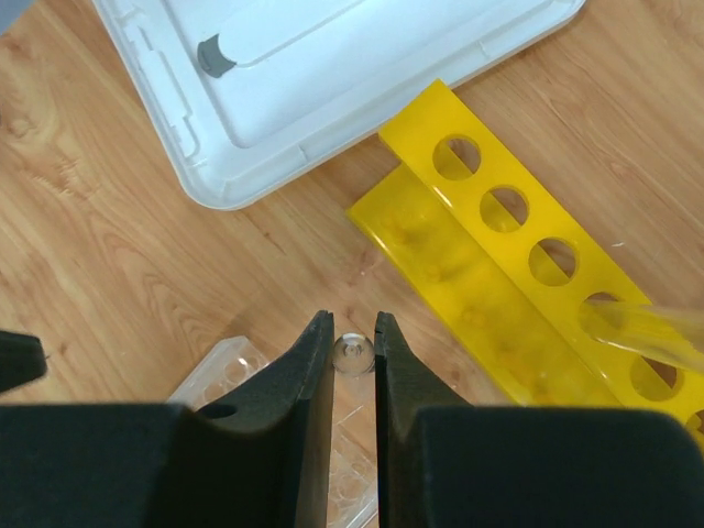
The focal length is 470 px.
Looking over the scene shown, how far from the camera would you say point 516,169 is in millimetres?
209

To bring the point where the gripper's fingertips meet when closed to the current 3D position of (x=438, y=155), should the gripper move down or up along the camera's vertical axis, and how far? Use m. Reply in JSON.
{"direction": "up", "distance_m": 0.070}

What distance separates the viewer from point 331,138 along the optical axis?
1.016 ft

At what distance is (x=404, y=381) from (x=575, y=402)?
224mm

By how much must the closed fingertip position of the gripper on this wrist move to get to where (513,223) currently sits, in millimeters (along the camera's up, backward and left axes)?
(37, -64, -72)

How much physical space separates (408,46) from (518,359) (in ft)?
0.697

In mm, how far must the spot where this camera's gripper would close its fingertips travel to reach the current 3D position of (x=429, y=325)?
160

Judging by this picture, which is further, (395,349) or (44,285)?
(44,285)

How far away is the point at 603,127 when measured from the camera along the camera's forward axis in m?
0.288

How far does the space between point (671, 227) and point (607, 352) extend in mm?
132

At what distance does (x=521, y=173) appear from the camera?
0.208m

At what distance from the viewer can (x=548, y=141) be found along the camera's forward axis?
0.964ft

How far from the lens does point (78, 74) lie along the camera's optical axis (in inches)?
14.06

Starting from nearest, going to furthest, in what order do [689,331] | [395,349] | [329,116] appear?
[395,349] → [689,331] → [329,116]

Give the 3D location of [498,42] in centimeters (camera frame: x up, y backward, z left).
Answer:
(14.1, -29.5, -9.4)

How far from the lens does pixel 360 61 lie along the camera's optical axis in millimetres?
316

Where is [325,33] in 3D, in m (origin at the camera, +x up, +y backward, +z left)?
(0.157, -0.322, 0.018)

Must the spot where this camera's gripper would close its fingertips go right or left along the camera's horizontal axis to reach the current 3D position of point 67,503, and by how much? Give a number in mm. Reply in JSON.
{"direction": "left", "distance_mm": 20}

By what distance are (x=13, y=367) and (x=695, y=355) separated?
0.166 metres

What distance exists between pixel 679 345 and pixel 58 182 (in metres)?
0.390

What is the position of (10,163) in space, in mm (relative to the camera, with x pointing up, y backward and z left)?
(75, -362, 254)

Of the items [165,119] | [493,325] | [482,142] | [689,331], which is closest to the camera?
[689,331]

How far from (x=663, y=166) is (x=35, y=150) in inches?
17.10

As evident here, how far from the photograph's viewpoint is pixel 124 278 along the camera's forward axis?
340 millimetres

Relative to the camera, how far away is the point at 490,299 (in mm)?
281

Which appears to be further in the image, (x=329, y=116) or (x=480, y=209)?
(x=329, y=116)

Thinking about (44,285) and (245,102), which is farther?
(44,285)
